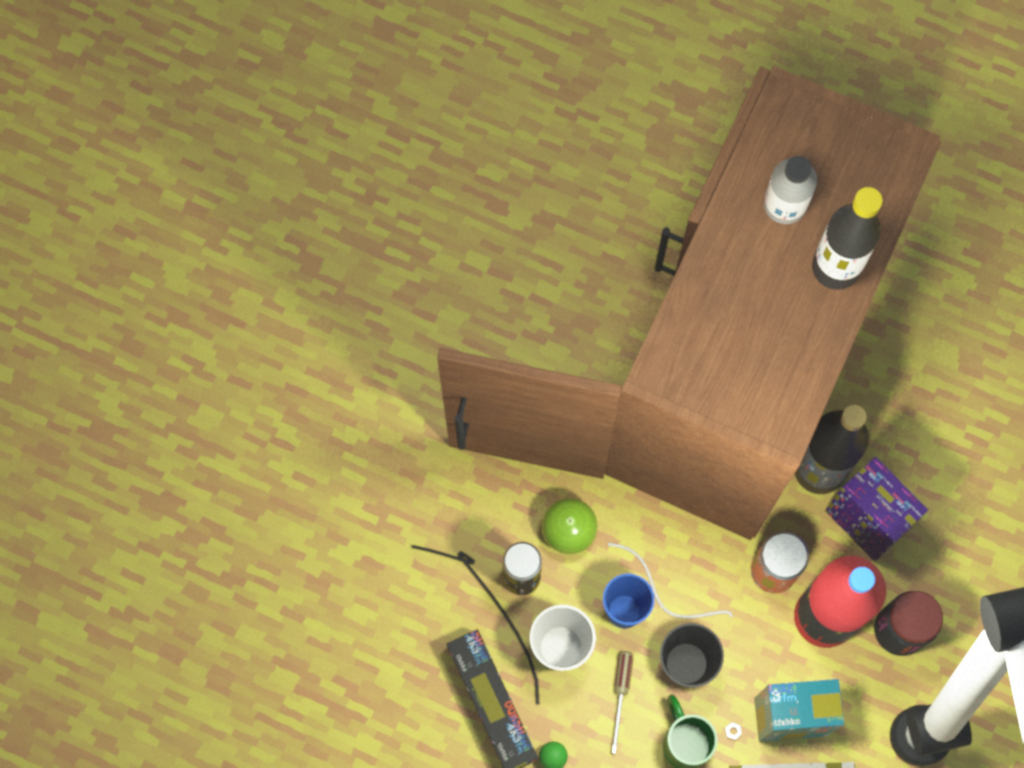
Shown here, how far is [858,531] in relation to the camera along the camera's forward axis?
9.089ft

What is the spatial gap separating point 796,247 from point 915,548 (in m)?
0.588

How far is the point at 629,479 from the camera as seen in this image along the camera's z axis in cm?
280.9

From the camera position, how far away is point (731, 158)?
2480 mm

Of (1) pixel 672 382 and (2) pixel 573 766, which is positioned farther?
(2) pixel 573 766

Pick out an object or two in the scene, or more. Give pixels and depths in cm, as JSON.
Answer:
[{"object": "jar", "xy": [908, 623], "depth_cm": 266.7}, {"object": "cup", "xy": [692, 655], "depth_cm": 277.8}]

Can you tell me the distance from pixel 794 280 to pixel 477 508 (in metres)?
0.636

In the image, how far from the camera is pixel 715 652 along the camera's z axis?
2720 mm

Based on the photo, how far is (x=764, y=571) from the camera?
2705mm

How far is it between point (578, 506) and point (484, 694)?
0.288 meters

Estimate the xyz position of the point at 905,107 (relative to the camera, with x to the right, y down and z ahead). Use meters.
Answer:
(0.589, -0.414, 2.997)

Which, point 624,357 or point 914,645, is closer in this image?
point 914,645

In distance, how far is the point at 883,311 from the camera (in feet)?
9.557

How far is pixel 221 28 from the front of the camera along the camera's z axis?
303.2 cm

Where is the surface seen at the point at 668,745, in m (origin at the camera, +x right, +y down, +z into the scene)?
(0.207, 0.479, 2.652)

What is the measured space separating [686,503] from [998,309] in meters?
0.554

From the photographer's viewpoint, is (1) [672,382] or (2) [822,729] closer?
(1) [672,382]

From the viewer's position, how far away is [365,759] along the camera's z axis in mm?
2746
